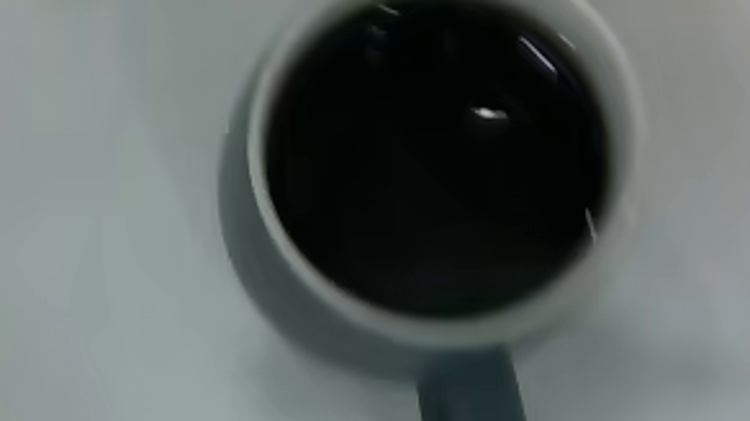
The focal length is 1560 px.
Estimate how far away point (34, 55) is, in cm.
41.6
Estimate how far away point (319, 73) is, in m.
0.358
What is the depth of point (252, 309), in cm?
41.6
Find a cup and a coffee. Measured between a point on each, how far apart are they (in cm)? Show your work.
Cup: at (461, 358), depth ≈ 34.3 cm
Coffee: at (437, 163), depth ≈ 37.2 cm
Offset across the image ≈ 4.8 cm
Depth offset = 37.2 - 34.3 = 2.9 cm
Straight-line distance = √(offset across the image² + depth offset²) = √(4.8² + 2.9²) = 5.6 cm
